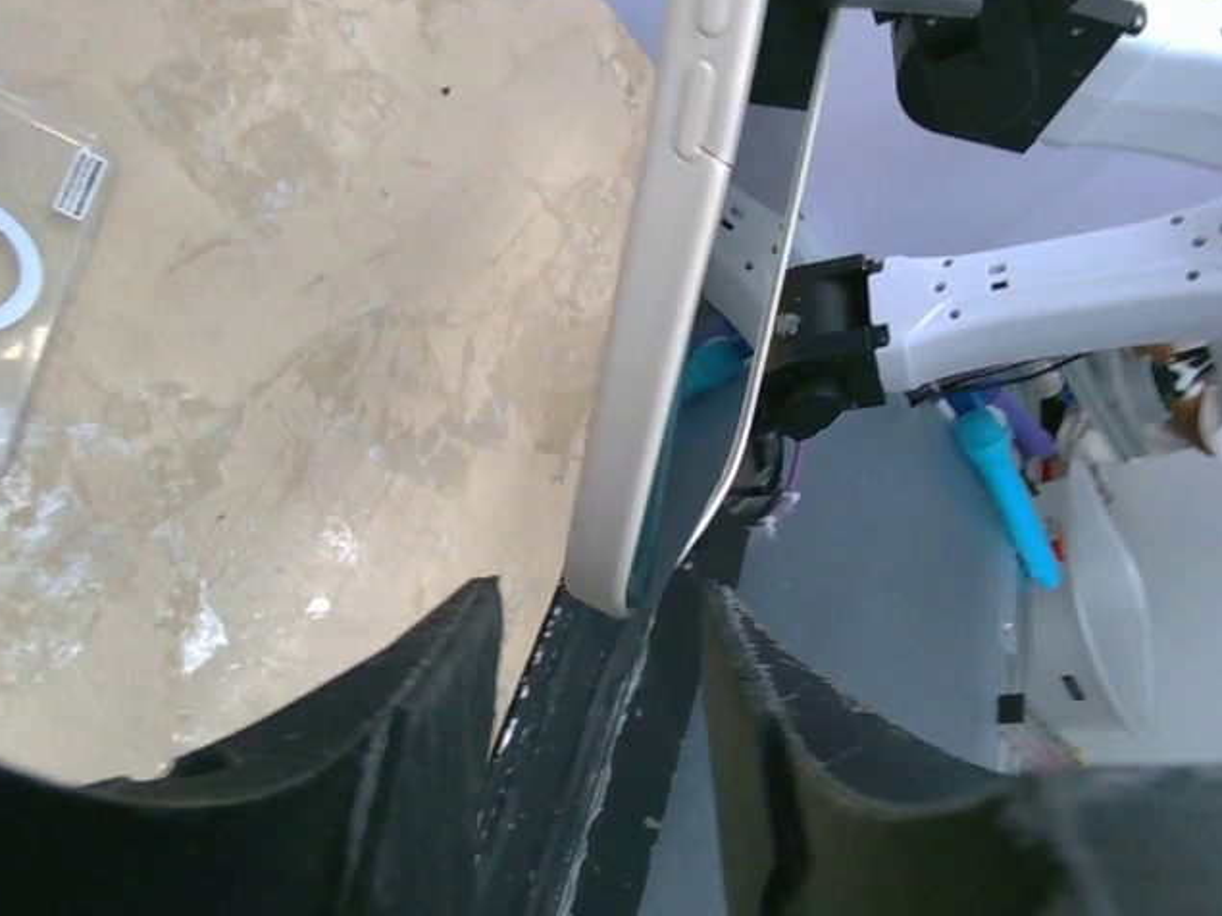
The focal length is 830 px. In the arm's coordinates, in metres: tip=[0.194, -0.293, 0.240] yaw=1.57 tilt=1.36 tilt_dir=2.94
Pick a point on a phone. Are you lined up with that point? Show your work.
Phone: pixel (764, 147)
Going straight down, the gripper lands at: (167, 719)
Gap right in the picture ≈ 0.000 m
Gap up in the picture ≈ 0.078 m
Picture right, in the arm's axes = (cos(yaw), sin(yaw)) = (cos(1.57), sin(1.57)) = (0.001, 1.000)
Picture up, in the arm's axes = (-sin(yaw), cos(yaw)) = (-1.000, 0.001)
Move = gap right × picture right + gap up × picture up = 0.000 × (0.001, 1.000) + 0.078 × (-1.000, 0.001) = (-0.078, 0.000) m
Target = tip + move = (0.194, -0.293) + (-0.078, 0.000) = (0.116, -0.293) m
Distance to move = √((-0.078)² + 0.000²) = 0.078 m
Lined up (within 0.02 m)? 0.078 ≥ 0.02, so no
